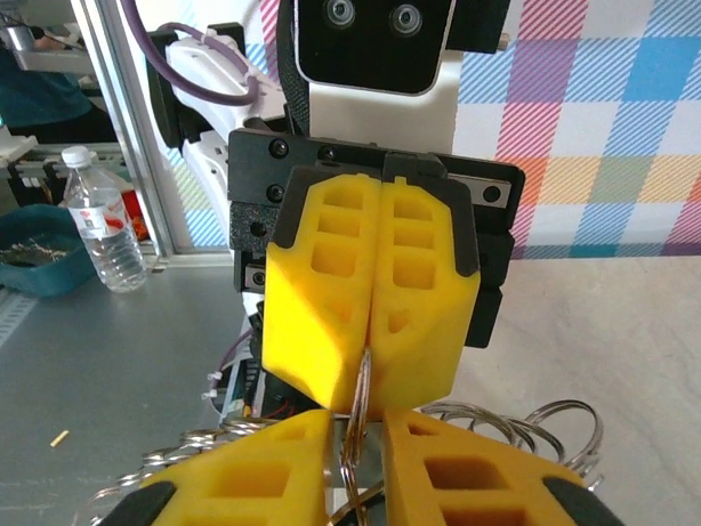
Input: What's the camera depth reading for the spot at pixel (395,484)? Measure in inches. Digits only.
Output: 3
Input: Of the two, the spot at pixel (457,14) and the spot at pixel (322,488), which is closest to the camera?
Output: spot at pixel (322,488)
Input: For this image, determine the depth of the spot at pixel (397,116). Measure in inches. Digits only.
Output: 6
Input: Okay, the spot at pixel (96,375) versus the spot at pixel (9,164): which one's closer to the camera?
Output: spot at pixel (96,375)
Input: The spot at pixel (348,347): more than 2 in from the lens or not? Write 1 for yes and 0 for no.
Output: 1
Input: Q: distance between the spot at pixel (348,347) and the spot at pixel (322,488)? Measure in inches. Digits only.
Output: 1
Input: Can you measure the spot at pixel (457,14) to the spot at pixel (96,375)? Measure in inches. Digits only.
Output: 24
